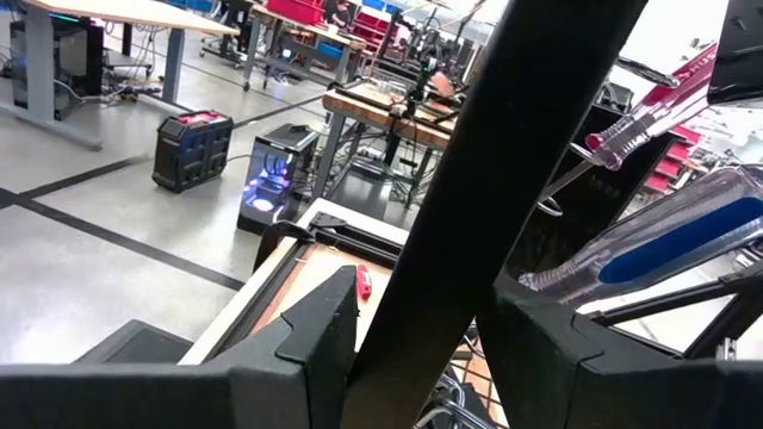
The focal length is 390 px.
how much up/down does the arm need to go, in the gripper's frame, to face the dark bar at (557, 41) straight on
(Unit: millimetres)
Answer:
62 up
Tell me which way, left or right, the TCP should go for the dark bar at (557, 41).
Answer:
right
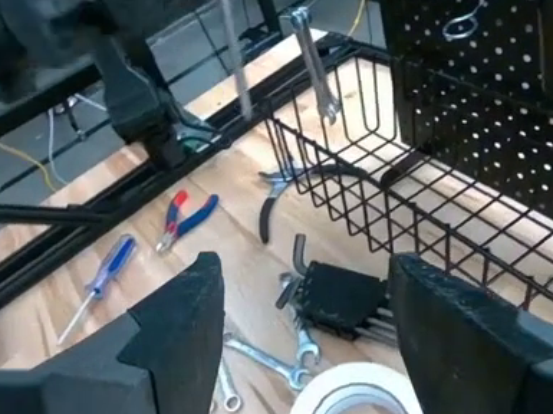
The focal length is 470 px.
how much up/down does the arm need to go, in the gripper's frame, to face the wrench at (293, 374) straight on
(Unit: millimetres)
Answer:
261 down
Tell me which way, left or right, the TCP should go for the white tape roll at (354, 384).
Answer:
right
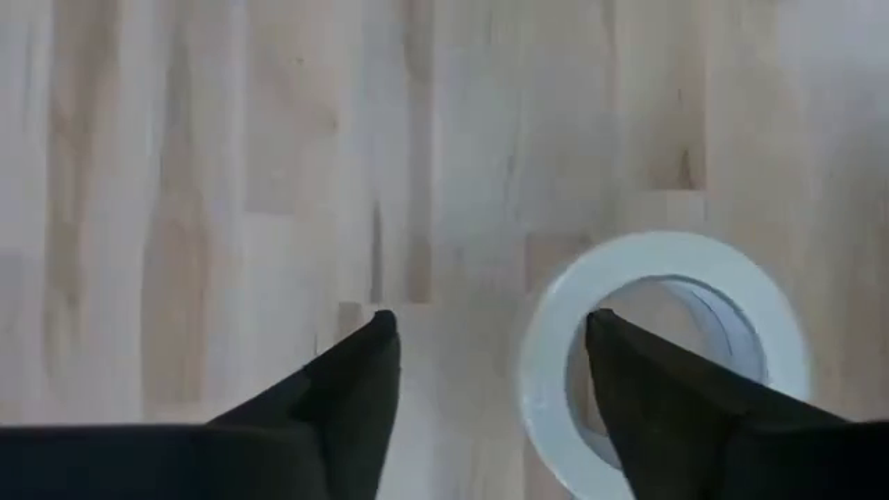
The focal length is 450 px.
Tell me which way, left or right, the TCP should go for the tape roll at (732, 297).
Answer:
right
